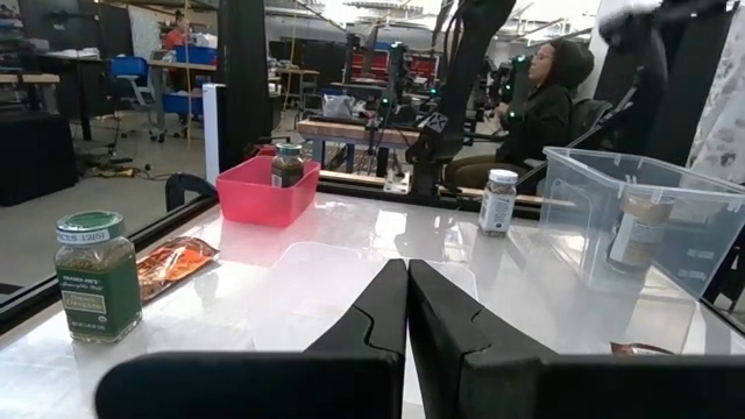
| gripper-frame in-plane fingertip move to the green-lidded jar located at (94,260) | 23.4cm to the left, 8.2cm down |
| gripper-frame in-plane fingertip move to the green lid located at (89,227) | 23.3cm to the left, 5.5cm down |
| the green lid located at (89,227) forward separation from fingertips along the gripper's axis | 17.2cm |
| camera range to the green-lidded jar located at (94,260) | 29.7cm |
